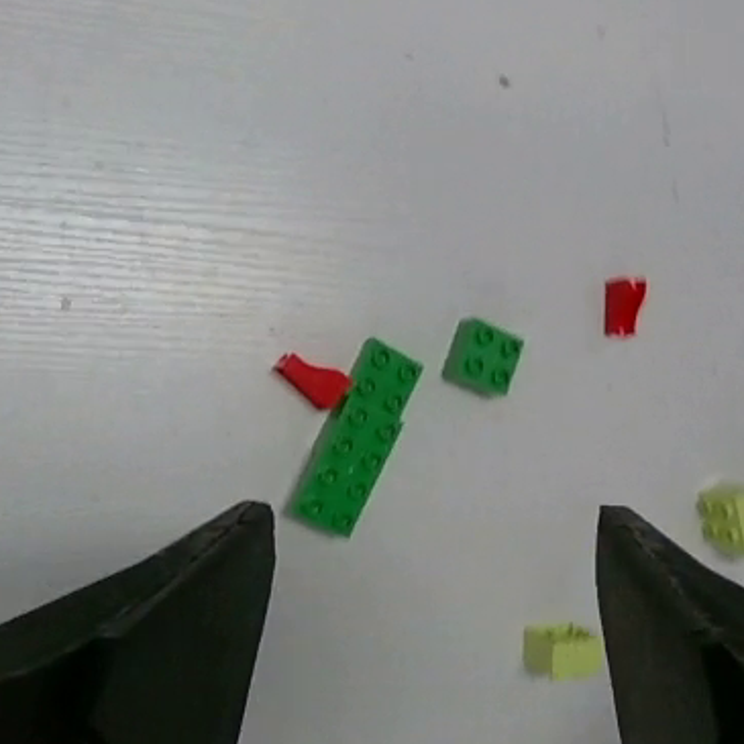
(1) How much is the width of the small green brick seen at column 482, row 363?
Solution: 3.6 cm
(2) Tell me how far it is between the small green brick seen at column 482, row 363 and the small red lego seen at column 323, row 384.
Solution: 8.3 cm
